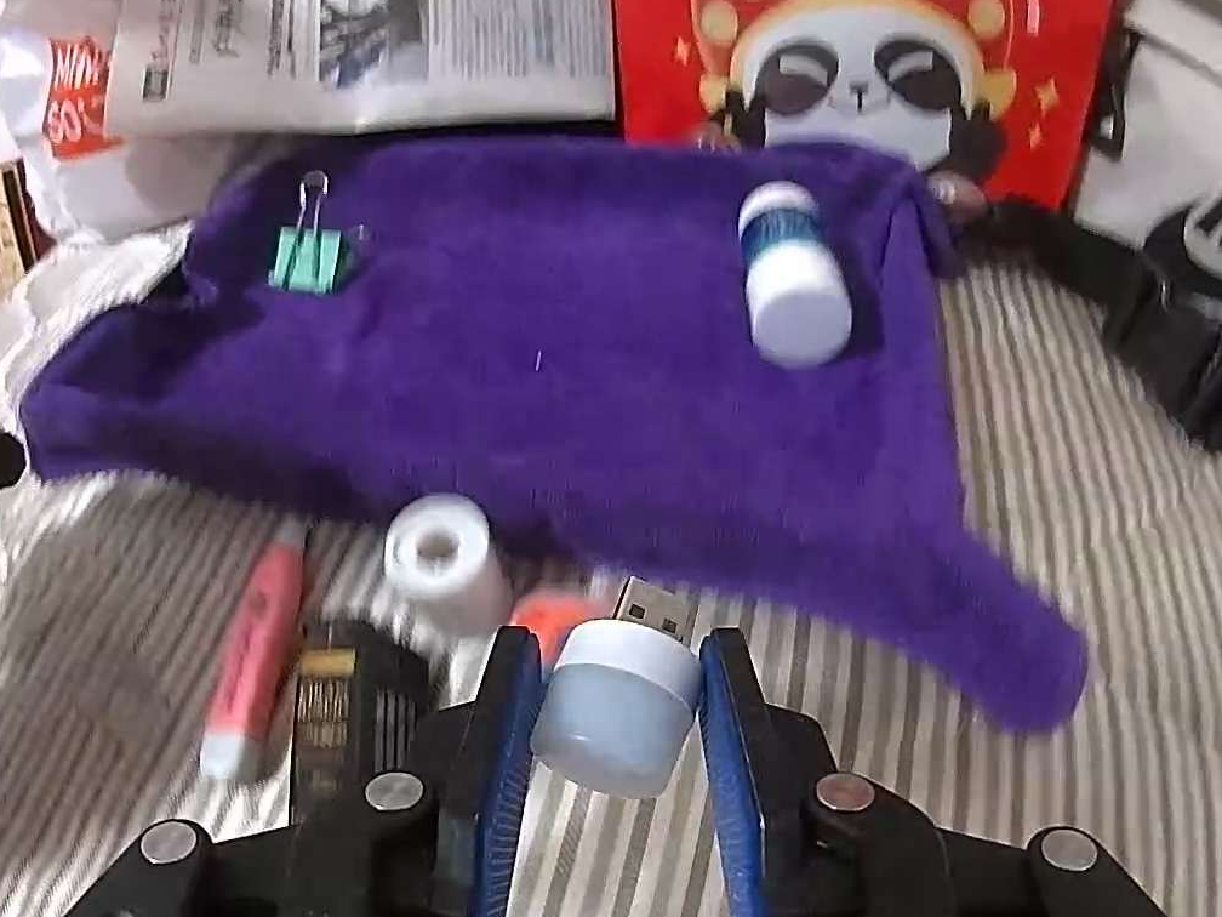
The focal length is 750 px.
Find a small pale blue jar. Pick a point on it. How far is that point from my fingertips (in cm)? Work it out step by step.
Where the fingertips would meet: pixel (624, 670), depth: about 12.9 cm
Small pale blue jar: pixel (617, 704), depth: about 10.4 cm
Forward = object depth - fingertip depth = 10.4 - 12.9 = -2.5 cm
Right of the fingertips: about -0.1 cm
Down from the fingertips: about -0.2 cm
Straight-line distance = sqrt(forward^2 + right^2 + down^2) = sqrt((-2.5)^2 + (-0.1)^2 + (-0.2)^2) = 2.5 cm
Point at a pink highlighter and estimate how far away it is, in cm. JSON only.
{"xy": [260, 643], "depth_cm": 19.4}
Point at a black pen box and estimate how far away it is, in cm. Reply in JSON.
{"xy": [344, 704], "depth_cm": 18.0}
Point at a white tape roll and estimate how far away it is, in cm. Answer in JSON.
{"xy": [444, 558], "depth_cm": 19.3}
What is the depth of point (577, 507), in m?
0.193
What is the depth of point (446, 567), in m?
0.186
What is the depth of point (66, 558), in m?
0.231
